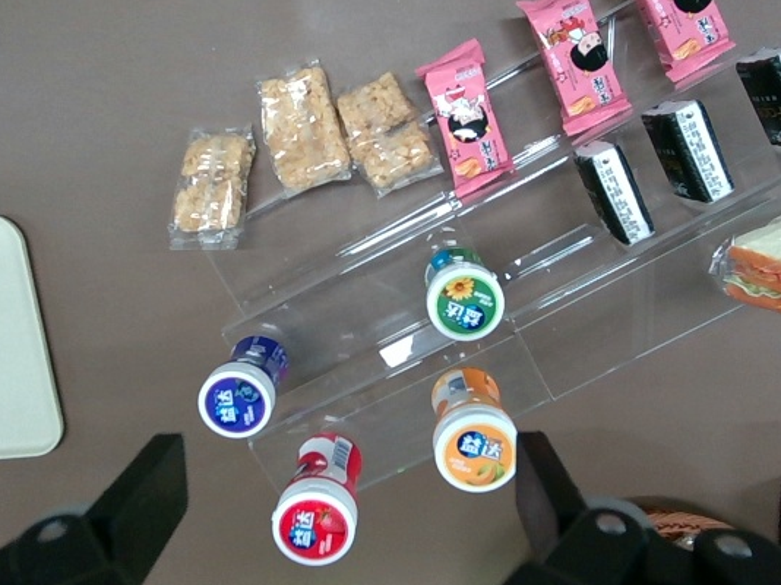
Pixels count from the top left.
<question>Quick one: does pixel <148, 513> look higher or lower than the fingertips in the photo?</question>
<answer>lower</answer>
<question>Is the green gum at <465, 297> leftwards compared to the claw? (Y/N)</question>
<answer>N</answer>
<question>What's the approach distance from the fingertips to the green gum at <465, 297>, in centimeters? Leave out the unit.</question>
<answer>24.9</answer>
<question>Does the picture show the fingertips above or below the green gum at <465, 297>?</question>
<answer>below</answer>
